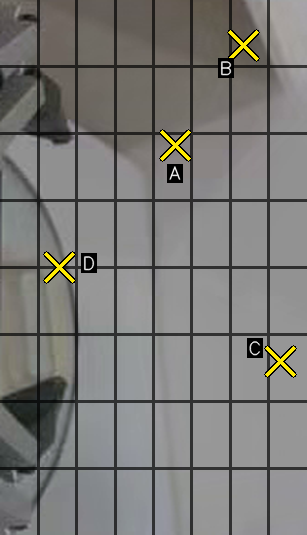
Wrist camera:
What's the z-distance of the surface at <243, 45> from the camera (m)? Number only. 0.755
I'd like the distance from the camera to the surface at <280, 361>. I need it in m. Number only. 0.710
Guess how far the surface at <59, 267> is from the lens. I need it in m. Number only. 0.560
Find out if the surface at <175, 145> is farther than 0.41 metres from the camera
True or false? true
